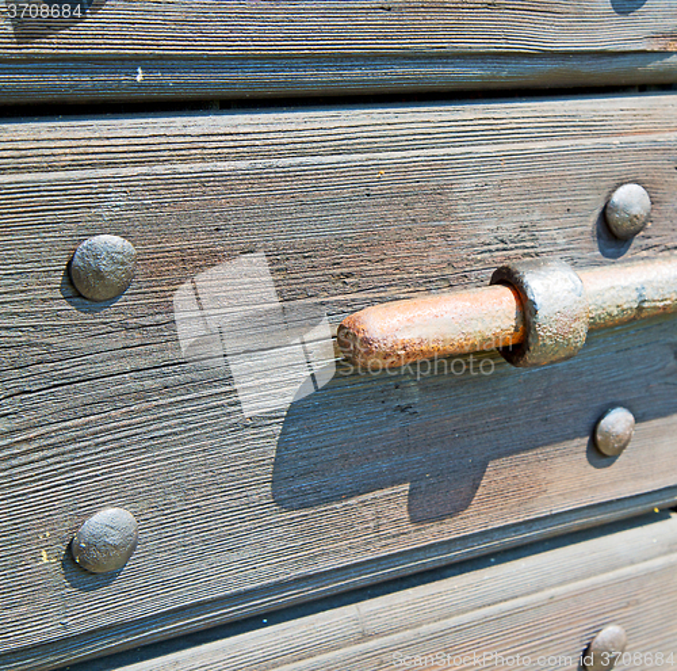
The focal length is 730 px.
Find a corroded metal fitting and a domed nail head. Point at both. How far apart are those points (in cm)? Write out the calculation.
Corroded metal fitting: pixel (546, 311), depth: about 28.4 cm
Domed nail head: pixel (103, 267), depth: about 26.8 cm
Gap in the image plane: about 16.8 cm
Depth gap = 28.4 - 26.8 = 1.6 cm
Straight-line distance = sqrt(gap in the image plane^2 + depth gap^2) = sqrt(16.8^2 + 1.6^2) = 16.9 cm
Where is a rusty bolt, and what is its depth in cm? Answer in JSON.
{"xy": [106, 541], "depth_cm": 27.9}
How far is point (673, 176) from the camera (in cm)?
35.1
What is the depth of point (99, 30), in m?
0.26
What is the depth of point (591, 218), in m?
0.34
